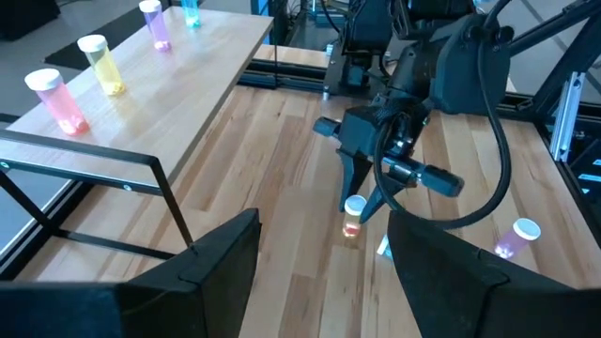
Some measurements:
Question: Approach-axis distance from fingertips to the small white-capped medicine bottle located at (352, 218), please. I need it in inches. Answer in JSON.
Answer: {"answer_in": 9.6}

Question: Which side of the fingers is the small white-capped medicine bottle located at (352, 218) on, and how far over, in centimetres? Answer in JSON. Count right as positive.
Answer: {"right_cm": 5.2}

